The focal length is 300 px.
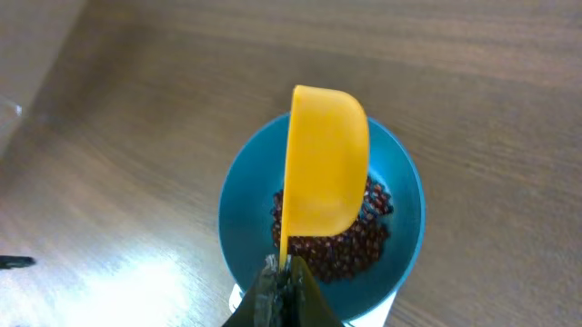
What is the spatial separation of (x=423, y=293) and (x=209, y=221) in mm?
261

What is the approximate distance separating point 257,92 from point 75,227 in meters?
0.40

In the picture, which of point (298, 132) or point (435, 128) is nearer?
point (298, 132)

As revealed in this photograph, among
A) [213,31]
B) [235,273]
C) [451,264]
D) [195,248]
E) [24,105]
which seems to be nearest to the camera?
[235,273]

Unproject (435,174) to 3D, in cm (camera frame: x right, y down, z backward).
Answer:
(14.6, 1.2, -29.2)

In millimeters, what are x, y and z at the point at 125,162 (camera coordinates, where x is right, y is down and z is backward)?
(-277, -1, -497)

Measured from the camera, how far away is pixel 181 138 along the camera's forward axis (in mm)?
457

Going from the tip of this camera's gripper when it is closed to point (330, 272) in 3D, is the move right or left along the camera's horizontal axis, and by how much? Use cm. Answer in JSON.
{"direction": "right", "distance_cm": 3.8}

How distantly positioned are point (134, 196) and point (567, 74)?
1.816 ft

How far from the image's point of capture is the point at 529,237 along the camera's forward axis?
24.8 cm

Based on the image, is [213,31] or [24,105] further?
[24,105]

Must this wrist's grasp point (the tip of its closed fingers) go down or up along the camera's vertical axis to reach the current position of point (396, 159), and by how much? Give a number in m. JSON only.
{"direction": "up", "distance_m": 0.037}

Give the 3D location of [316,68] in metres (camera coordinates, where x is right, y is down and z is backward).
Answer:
(0.038, -0.124, -0.387)

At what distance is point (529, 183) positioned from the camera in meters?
0.26

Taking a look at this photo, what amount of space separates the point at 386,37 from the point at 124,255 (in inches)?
18.64

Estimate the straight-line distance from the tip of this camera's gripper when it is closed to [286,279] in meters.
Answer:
0.01

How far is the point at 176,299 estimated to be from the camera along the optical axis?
37.7cm

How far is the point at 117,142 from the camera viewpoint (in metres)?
0.52

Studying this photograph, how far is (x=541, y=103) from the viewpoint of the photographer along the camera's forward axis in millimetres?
271

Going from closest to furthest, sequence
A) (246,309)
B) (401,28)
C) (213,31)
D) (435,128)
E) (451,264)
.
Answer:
(246,309) < (451,264) < (435,128) < (401,28) < (213,31)

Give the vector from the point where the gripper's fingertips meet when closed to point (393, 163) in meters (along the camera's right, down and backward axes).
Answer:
(0.084, -0.034, -0.140)

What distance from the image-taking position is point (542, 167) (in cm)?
25.7

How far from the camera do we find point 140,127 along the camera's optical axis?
50.6 cm

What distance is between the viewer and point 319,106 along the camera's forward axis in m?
0.10

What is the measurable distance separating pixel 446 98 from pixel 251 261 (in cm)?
25.6

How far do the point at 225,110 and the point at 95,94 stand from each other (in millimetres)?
351

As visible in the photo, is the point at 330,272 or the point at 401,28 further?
the point at 401,28
